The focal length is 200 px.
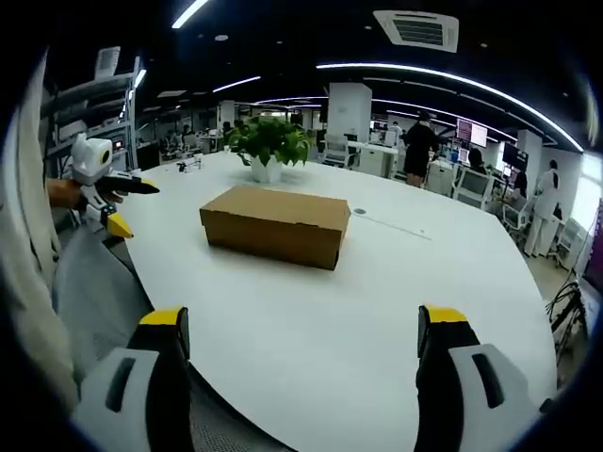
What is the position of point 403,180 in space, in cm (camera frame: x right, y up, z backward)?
(160.9, 67.1, -280.6)

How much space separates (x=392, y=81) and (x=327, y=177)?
512.5 centimetres

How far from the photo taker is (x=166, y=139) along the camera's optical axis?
16.223ft

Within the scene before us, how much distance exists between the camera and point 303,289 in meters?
0.327

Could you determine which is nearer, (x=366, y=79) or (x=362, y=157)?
(x=362, y=157)

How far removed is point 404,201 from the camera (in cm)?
75.8

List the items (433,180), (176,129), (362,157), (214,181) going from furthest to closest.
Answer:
(176,129)
(362,157)
(433,180)
(214,181)

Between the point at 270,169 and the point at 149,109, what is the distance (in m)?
6.915

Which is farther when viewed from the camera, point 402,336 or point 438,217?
point 438,217

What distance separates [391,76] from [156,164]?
17.944ft

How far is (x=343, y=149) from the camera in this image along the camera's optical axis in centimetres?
330.8

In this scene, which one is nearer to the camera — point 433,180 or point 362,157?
point 433,180

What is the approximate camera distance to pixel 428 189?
2.563 metres

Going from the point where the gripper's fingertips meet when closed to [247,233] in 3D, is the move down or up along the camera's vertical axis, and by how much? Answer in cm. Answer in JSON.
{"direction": "up", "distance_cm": 3.5}

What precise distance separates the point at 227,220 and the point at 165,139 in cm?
688.2

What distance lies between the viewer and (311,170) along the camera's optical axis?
1.105 m

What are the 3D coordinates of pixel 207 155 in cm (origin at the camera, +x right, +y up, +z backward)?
(-89.2, 63.4, -165.7)

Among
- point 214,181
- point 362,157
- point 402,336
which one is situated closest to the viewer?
point 402,336

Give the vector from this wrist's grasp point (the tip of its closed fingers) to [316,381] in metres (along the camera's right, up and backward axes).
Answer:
(0.006, -0.136, -0.054)

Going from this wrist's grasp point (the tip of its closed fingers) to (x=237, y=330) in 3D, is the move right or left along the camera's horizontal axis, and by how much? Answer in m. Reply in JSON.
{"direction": "left", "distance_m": 0.103}

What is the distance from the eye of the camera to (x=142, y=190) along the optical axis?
297 mm

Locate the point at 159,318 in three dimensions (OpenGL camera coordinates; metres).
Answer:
(-0.075, -0.051, -0.076)

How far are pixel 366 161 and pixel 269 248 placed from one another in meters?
3.108

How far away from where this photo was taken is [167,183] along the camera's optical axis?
891mm

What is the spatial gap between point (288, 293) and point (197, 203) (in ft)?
1.668

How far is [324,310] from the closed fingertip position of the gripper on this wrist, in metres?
0.182

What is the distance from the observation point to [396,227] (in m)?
0.542
